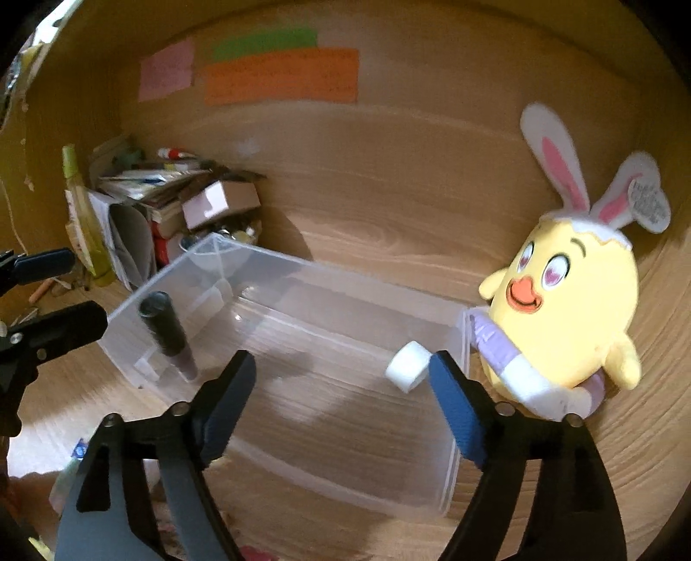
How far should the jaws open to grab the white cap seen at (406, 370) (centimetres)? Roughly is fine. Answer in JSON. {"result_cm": 4}
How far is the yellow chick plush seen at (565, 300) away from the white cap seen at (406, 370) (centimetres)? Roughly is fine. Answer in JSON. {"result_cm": 13}
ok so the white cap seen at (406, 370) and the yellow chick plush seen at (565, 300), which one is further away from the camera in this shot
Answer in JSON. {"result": "white cap"}
